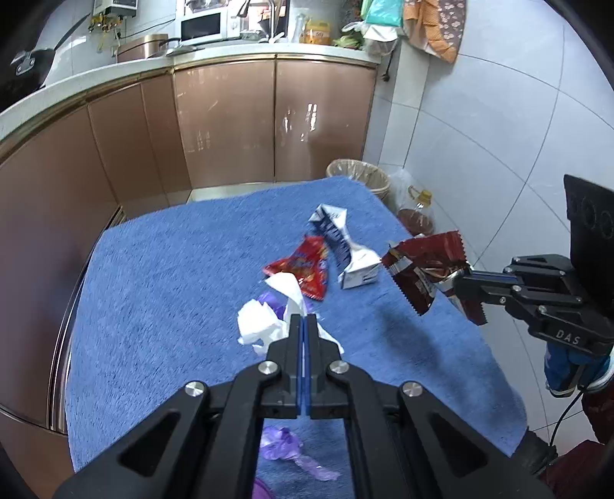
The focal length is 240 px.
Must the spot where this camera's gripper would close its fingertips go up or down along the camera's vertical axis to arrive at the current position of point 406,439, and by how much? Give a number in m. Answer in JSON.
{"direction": "down", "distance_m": 0.019}

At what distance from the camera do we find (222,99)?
2.686 ft

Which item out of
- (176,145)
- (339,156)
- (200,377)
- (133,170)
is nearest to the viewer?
(200,377)

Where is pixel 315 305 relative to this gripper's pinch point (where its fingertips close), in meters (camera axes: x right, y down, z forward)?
(0.014, 0.024, 0.164)

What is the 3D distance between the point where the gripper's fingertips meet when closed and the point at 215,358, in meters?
0.167

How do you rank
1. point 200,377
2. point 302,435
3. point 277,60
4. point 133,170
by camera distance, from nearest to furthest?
point 302,435 < point 200,377 < point 133,170 < point 277,60

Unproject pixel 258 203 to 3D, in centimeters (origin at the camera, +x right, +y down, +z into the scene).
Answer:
(-8.6, -10.3, 42.4)

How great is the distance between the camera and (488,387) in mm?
211

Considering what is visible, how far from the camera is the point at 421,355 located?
0.825ft

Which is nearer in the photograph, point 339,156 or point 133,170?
point 133,170

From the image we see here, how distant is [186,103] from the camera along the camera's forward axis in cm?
78.6

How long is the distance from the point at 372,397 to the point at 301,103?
111.4 centimetres

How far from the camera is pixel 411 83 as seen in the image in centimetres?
69.2

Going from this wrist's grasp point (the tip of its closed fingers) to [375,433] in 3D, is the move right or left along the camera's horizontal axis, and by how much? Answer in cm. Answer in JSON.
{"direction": "right", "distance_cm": 1.9}

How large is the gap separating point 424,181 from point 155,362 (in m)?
1.047

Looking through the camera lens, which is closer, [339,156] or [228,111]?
[228,111]

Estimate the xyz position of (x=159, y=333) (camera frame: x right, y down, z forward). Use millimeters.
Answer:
(-185, 95, 248)

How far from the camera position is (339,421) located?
0.200m

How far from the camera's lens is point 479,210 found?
1.950 feet

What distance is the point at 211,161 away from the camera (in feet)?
3.406

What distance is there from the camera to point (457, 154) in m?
0.641

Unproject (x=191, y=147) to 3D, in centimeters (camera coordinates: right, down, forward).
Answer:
(-54.6, -53.6, 95.8)

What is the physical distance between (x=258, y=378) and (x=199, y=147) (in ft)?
3.848

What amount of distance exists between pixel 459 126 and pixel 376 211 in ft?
1.868

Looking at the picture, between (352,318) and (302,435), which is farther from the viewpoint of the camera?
(352,318)

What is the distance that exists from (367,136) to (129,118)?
3.439ft

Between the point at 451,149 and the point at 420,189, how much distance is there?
0.849 ft
